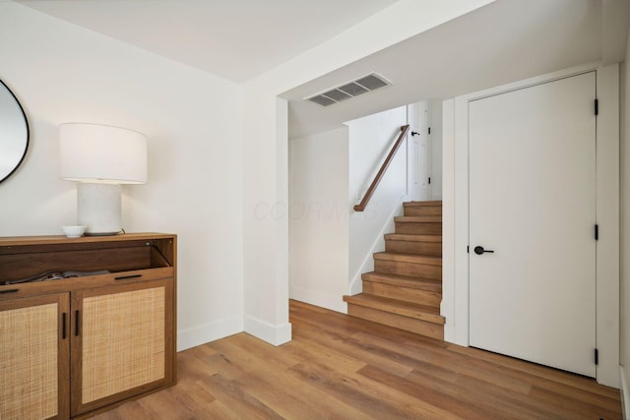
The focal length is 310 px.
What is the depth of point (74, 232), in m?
1.742
